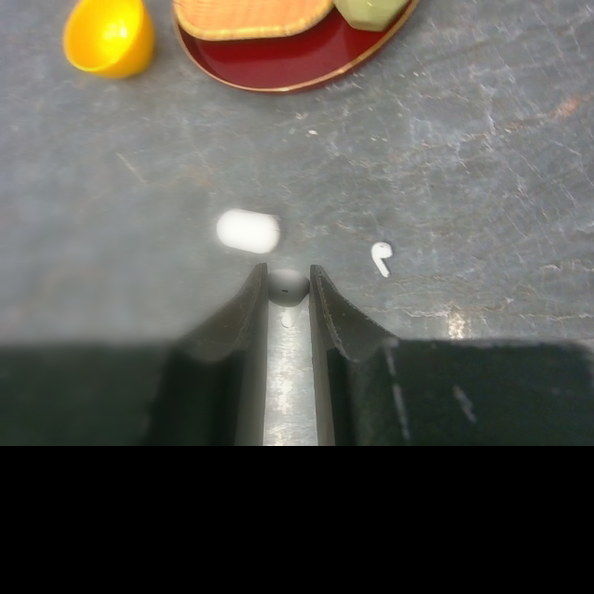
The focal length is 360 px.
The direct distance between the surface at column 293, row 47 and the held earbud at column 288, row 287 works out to 0.340 m.
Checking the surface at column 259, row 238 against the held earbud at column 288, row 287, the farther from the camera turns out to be the surface at column 259, row 238.
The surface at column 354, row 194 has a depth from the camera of 0.358 m.
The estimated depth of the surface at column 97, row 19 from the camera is 0.448 m.
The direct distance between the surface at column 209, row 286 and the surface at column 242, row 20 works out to 0.298 m.
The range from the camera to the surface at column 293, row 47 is 0.401 m.
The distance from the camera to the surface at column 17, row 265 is 0.478 m.
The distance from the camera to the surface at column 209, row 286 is 0.388 m.
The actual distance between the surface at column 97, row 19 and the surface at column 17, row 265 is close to 0.336 m.
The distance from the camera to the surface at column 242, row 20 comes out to 0.405 m.
